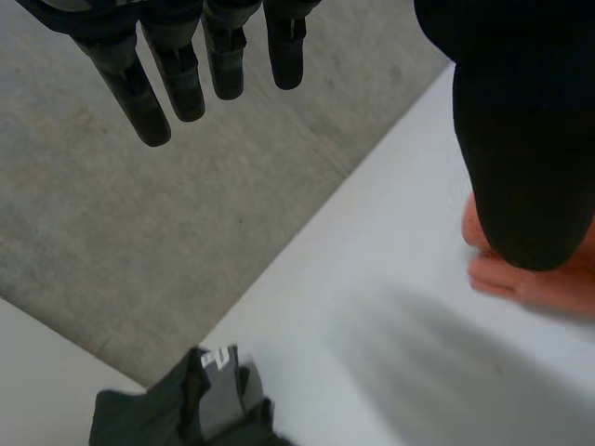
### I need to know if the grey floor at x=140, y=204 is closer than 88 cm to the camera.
yes

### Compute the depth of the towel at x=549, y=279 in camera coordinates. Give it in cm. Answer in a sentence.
Relative to the camera, the towel at x=549, y=279 sits at a depth of 22.1 cm.

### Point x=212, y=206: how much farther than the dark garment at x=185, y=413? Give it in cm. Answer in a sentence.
With the dark garment at x=185, y=413 set to zero depth, point x=212, y=206 sits at 33.2 cm.

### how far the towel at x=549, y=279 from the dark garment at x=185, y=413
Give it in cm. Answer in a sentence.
Taking depth into account, the towel at x=549, y=279 and the dark garment at x=185, y=413 are 32.2 cm apart.

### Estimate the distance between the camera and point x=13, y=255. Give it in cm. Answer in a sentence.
The estimated depth of point x=13, y=255 from the camera is 60.7 cm.

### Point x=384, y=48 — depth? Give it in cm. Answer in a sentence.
Relative to the camera, point x=384, y=48 sits at a depth of 70.4 cm.

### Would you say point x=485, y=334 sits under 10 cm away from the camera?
no

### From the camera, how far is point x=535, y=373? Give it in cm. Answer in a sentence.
The depth at point x=535, y=373 is 21.1 cm.

